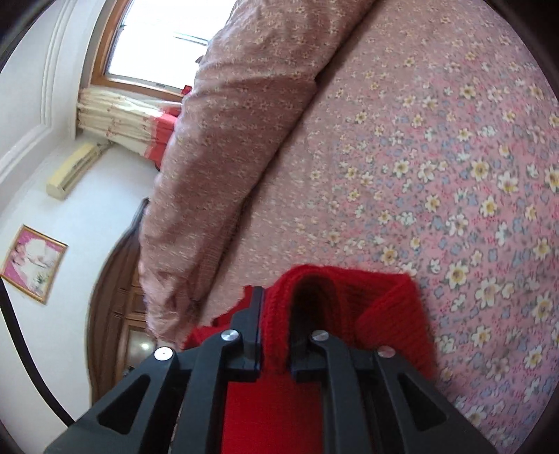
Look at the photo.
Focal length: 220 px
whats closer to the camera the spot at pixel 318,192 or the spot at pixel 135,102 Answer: The spot at pixel 318,192.
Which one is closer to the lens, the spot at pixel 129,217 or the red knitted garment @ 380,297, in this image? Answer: The red knitted garment @ 380,297.
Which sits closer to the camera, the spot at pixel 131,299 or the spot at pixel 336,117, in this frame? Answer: The spot at pixel 336,117.
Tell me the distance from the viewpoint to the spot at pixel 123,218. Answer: 166.4 cm.
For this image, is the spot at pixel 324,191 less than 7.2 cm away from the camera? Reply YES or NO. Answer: NO.
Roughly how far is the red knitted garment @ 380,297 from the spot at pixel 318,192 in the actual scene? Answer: 11.4 cm.
